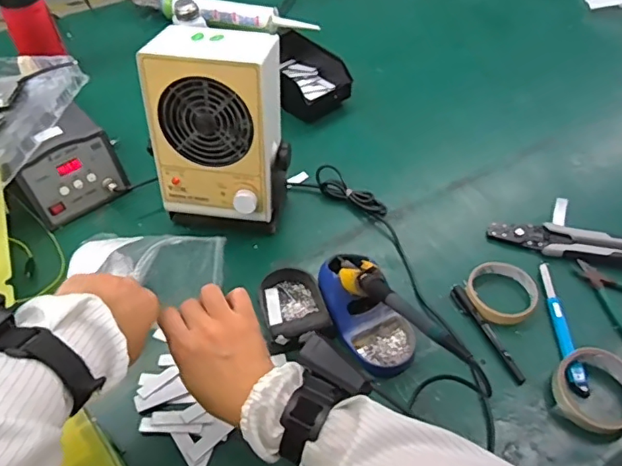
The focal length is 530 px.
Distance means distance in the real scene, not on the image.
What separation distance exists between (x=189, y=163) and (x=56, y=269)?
0.228m

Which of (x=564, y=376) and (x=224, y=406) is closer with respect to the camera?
(x=224, y=406)

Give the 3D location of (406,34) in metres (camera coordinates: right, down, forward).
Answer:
(0.193, -0.403, 1.080)

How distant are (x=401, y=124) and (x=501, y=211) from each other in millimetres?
236

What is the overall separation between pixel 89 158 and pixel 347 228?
36.4 cm

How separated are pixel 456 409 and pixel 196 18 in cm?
73.7

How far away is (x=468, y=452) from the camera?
421 millimetres

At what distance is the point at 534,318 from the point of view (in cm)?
63.1

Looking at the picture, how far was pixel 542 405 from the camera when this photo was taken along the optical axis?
1.856 feet

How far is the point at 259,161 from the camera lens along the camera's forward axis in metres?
0.638

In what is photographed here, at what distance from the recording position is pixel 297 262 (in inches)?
28.19

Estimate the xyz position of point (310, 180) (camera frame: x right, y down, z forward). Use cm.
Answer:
(-0.1, -7.7, 78.3)

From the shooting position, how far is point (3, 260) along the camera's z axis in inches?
23.82

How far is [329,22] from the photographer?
107.0 centimetres

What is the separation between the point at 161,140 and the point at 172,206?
0.093m

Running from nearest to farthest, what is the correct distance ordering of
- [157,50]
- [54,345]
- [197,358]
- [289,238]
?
[54,345] → [197,358] → [157,50] → [289,238]

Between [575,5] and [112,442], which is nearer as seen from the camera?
[112,442]

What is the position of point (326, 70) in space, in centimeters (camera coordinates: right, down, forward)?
(2.7, -27.7, 91.0)

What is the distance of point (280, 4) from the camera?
1.125 m

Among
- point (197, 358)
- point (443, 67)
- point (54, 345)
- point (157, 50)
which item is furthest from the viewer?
point (443, 67)

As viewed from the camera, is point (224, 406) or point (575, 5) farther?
point (575, 5)

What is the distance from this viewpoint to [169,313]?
50.7 centimetres

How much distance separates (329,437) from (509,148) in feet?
1.926
